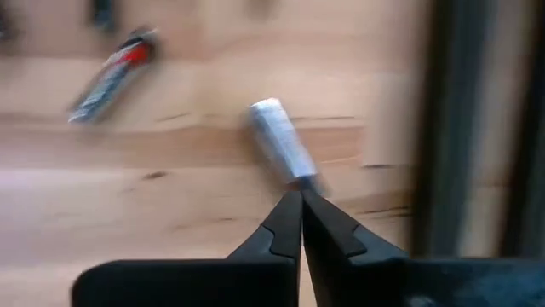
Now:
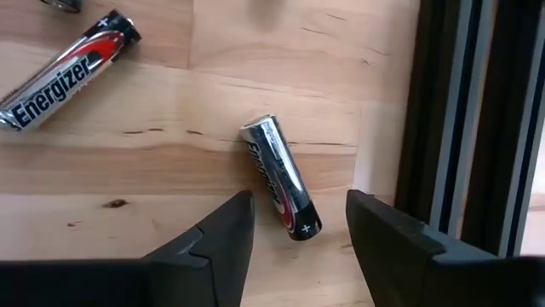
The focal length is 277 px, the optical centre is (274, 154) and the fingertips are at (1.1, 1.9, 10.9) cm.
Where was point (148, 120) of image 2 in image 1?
[175, 108]
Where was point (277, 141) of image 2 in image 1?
[277, 119]
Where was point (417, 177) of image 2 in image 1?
[430, 146]
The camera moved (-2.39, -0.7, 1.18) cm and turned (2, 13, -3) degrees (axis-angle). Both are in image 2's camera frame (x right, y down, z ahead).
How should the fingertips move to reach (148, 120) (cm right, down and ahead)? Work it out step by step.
In image 1: (175, 108)
Lens distortion: small
Corrected for the turn = (175, 108) rotated by (-2, -13, 3) degrees = (100, 106)
Disparity in x = 100 - 148 = -48 px
Pixels from centre = 100 - 274 = -174 px
Depth = (focal length * move right - pixels from centre * move ahead) / disparity = (277 * (-2.39) - (-174) * 1.18) / (-48) = (-662.03 - (-205.32)) / (-48) = -456.71 / (-48) = 9.5 cm
Right of the camera = (x - centre x) * depth / focal length = (148 - 274) * 9.5 / 277 = -4.3 cm
Down from the camera = (y - centre y) * depth / focal length = (120 - 154) * 9.5 / 277 = -1.2 cm
From the fingertips = (right, down, depth) - fingertips = (-4.3, -1.2, 9.5) - (1.1, 1.9, 10.9) = (-5.4, -3.1, -1.4) cm
Is that point where the fingertips would close? no
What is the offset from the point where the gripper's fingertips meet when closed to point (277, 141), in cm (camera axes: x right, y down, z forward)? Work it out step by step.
In image 1: (277, 119)
Lens distortion: small
Corrected for the turn = (277, 119) rotated by (-2, -13, 3) degrees = (215, 127)
Disparity in x = 215 - 277 = -62 px
Pixels from centre = 215 - 274 = -59 px
Depth = (focal length * move right - pixels from centre * move ahead) / disparity = (277 * (-2.39) - (-59) * 1.18) / (-62) = (-662.03 - (-69.62)) / (-62) = -592.41 / (-62) = 9.6 cm
Right of the camera = (x - centre x) * depth / focal length = (277 - 274) * 9.6 / 277 = 0.1 cm
Down from the camera = (y - centre y) * depth / focal length = (141 - 154) * 9.6 / 277 = -0.5 cm
From the fingertips = (right, down, depth) - fingertips = (0.1, -0.5, 9.6) - (1.1, 1.9, 10.9) = (-1.0, -2.4, -1.3) cm
Is that point where the fingertips would close? no
